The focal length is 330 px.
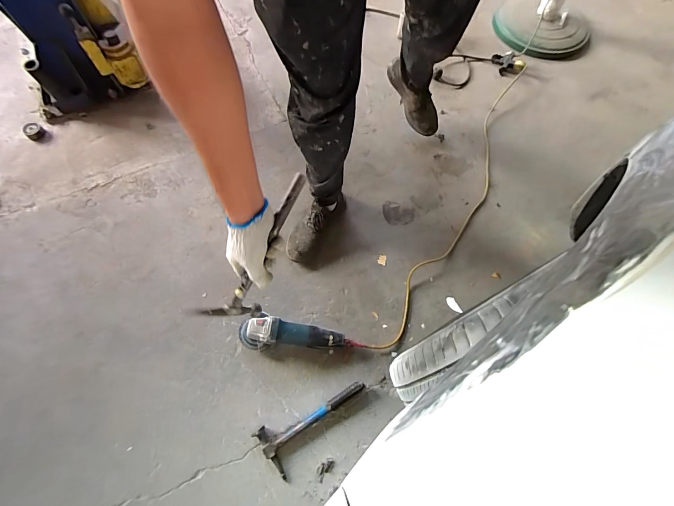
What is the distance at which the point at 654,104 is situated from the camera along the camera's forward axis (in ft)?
4.236

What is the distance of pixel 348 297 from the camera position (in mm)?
962

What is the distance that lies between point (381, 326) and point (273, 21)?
0.747 m

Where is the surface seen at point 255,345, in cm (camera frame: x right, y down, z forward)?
(-21.8, 24.8, 88.1)

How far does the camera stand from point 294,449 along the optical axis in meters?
0.814

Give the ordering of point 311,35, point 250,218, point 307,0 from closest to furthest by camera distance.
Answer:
point 250,218 → point 307,0 → point 311,35

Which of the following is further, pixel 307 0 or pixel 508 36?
pixel 508 36

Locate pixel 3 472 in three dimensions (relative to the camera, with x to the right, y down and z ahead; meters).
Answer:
(-0.869, 0.572, 0.853)

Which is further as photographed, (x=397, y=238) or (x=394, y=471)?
(x=397, y=238)

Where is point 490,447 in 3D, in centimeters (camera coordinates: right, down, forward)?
(23.6, 30.0, 50.6)

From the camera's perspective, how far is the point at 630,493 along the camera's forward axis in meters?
0.359

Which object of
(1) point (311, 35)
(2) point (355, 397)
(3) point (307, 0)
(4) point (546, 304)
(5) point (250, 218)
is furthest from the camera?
(2) point (355, 397)

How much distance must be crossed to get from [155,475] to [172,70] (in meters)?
0.915

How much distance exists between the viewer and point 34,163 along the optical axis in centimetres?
115.2

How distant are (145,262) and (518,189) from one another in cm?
123.1

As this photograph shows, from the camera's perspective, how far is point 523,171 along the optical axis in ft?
3.781

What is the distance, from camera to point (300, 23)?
0.514m

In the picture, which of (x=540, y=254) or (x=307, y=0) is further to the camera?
(x=540, y=254)

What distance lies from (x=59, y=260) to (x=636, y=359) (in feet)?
4.457

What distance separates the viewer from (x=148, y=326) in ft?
3.052

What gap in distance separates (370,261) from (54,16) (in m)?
1.292

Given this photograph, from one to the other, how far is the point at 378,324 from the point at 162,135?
98.4 cm

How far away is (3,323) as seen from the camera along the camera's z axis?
95.7cm
